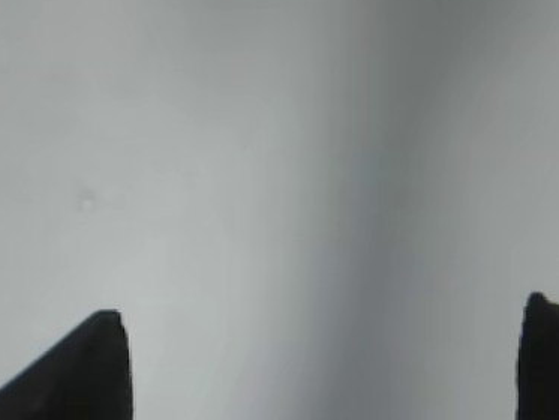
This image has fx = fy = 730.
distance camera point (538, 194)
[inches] 10.9 in.
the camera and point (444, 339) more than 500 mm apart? no
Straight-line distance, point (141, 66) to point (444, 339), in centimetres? My estimate is 15.5 cm.
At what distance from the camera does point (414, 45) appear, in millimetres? Roughly 262 mm.
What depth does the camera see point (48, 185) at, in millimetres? 269 mm from the camera.
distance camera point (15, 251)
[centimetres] About 27.4 cm from the camera.
